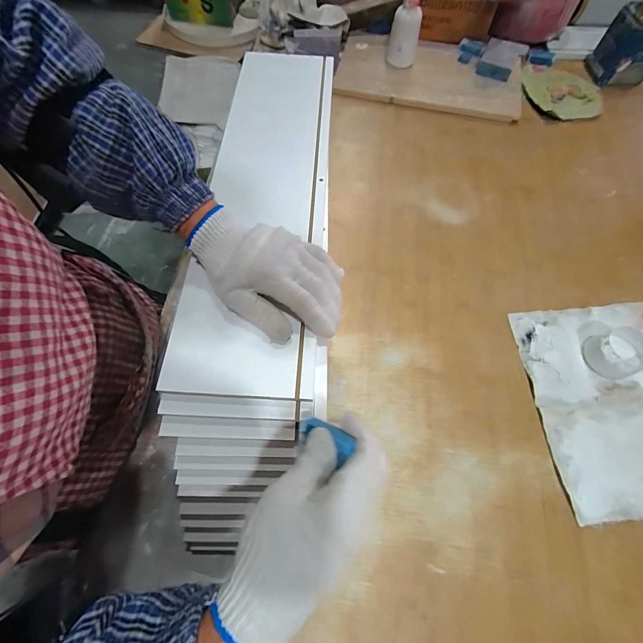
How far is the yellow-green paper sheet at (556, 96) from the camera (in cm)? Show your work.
Edge pixels: (521, 82), (603, 109)
Actual span ≈ 18.7 cm
Span in the image = √((603 − 521)² + (109 − 82)²) = 86 px
Focal length ≈ 330 px
Depth = focal length × actual span ÷ span in the image = 330 × 18.7 ÷ 86 = 71.8 cm
